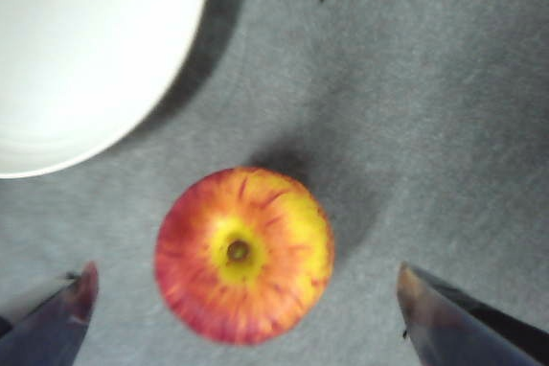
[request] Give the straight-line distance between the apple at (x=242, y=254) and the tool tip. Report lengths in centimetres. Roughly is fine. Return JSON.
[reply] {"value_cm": 2}
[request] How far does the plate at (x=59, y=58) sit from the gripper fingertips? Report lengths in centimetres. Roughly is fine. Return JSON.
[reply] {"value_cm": 17}
